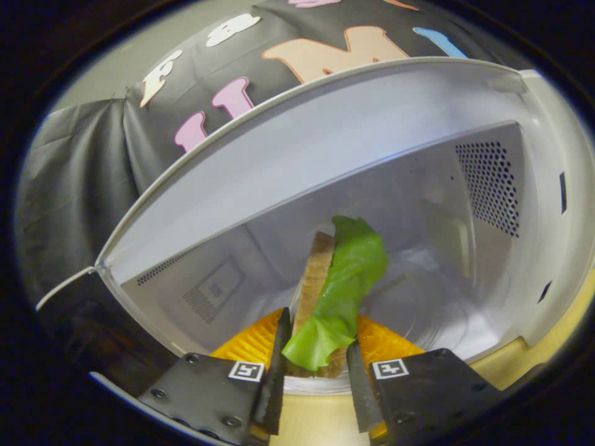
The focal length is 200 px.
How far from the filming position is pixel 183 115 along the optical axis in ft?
1.409

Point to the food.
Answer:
(331, 297)

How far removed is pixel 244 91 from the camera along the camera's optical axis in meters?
0.369

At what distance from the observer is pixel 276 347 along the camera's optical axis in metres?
0.079

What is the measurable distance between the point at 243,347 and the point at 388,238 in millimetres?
305

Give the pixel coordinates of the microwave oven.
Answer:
(349, 161)

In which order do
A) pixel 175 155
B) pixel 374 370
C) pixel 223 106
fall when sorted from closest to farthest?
1. pixel 374 370
2. pixel 223 106
3. pixel 175 155

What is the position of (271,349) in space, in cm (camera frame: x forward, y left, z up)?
(7.8, 1.4, -6.9)

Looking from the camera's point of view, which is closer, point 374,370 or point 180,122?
point 374,370

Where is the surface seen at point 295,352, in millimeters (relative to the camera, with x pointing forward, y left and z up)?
(76, 2, -70)

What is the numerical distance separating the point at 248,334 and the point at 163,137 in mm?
670

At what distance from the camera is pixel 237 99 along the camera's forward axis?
0.378 metres

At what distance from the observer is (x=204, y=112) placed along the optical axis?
410 millimetres

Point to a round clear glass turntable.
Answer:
(442, 310)

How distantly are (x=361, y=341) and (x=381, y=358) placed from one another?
0.062 feet

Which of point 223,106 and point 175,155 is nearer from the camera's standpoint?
point 223,106

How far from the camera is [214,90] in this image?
383 mm

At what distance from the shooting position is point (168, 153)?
47.6 centimetres

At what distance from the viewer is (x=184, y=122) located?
0.433 m

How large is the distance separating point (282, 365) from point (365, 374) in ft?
0.125
